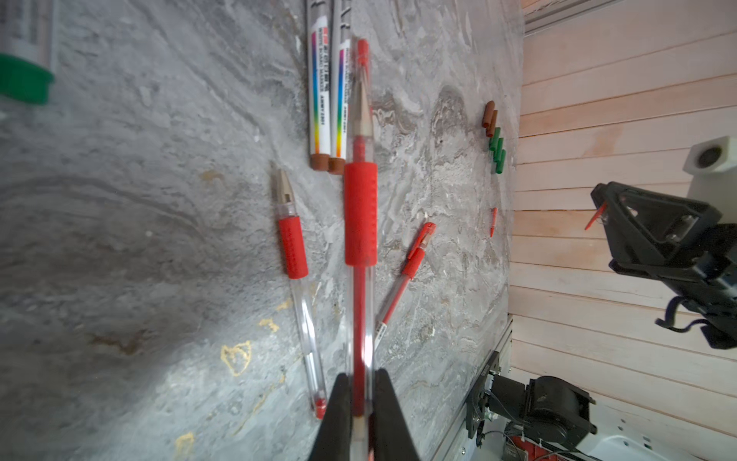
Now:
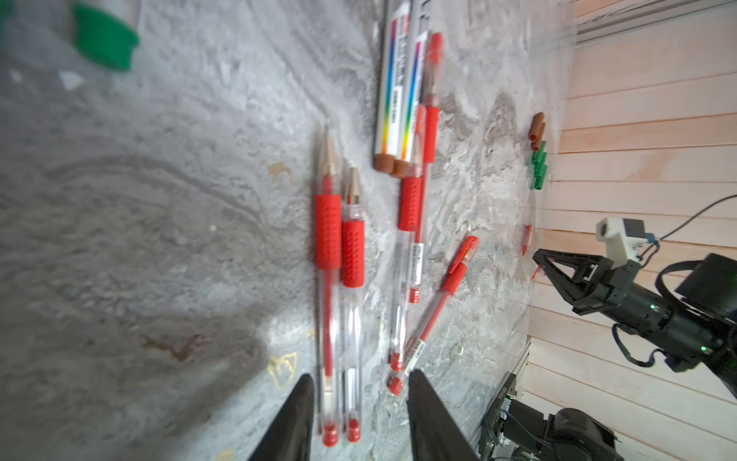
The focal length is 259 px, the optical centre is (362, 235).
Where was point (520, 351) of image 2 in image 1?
[501, 329]
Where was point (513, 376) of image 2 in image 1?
[495, 353]
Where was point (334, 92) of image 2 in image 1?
[260, 102]
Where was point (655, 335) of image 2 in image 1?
moved
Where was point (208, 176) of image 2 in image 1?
[138, 188]
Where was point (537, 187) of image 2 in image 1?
[498, 171]
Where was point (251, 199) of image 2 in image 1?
[185, 205]
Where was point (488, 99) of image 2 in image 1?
[430, 93]
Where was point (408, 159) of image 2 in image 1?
[343, 156]
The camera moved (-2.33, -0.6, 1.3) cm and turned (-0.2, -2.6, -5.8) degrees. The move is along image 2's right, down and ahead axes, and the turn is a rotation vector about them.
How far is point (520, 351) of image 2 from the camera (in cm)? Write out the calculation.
Same point in image 1: (501, 329)
Lens distortion: small, but non-square pixels can throw off triangulation
Depth by eye ~ 58.7 cm
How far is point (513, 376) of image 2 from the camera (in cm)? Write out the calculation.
Same point in image 1: (495, 353)
Lens distortion: small, but non-square pixels can throw off triangulation
Depth by eye ~ 52.6 cm
